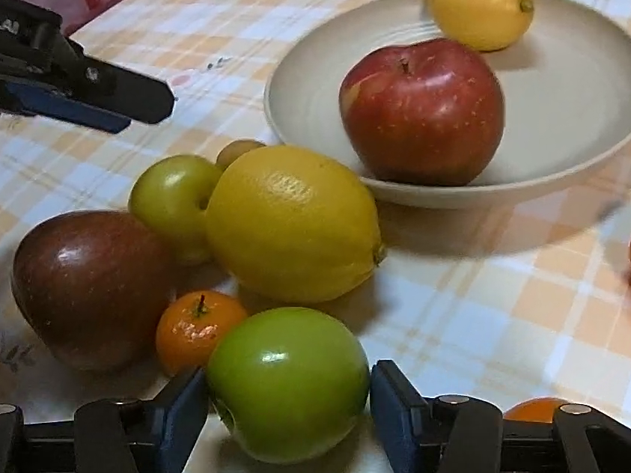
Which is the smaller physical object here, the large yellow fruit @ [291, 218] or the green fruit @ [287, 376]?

the green fruit

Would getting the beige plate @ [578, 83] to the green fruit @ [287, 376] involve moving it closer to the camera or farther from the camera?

closer

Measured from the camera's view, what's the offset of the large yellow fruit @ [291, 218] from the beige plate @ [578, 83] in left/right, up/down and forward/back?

left by 5.9 inches, then down by 3.0 inches, then back by 2.9 inches

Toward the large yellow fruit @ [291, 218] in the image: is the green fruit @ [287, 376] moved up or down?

up

